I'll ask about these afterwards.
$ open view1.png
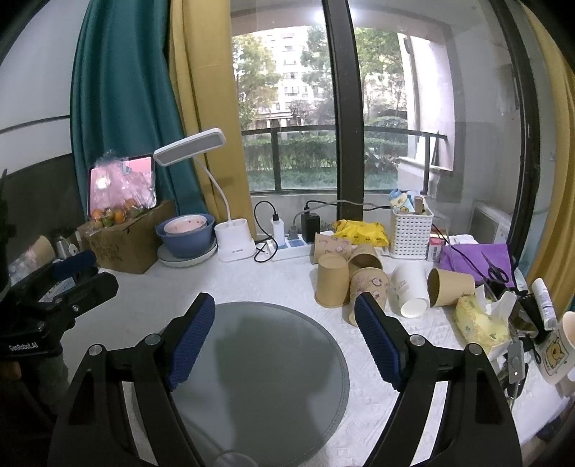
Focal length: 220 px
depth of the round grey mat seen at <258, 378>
approximately 25.1 centimeters

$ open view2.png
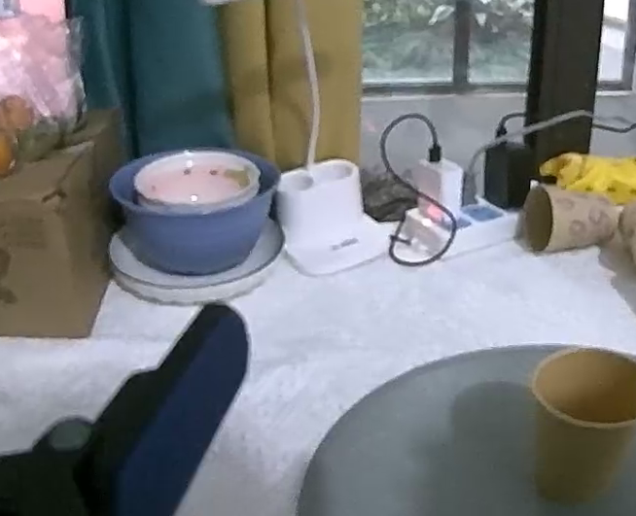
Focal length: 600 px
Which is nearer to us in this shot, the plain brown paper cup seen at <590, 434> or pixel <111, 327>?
the plain brown paper cup seen at <590, 434>

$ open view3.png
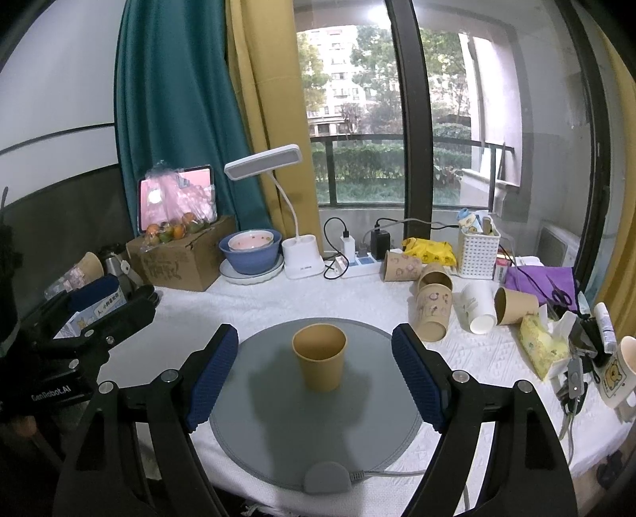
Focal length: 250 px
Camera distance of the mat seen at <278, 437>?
approximately 24.4 centimeters

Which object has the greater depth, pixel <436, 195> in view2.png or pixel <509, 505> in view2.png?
pixel <436, 195> in view2.png

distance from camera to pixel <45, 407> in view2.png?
approximately 40.9 centimeters

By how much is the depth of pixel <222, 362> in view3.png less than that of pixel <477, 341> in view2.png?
38.4 centimeters

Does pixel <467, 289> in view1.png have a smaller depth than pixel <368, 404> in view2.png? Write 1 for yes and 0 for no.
1

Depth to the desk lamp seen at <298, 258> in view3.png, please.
approximately 63.5 centimeters

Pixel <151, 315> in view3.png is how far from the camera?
approximately 12.7 centimeters

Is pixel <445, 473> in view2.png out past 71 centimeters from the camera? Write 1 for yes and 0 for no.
0

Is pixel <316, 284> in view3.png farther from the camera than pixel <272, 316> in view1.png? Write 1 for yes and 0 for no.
1

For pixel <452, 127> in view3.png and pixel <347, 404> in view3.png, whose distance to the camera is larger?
pixel <452, 127> in view3.png

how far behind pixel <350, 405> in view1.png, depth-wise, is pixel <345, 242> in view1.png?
approximately 28.7 centimeters

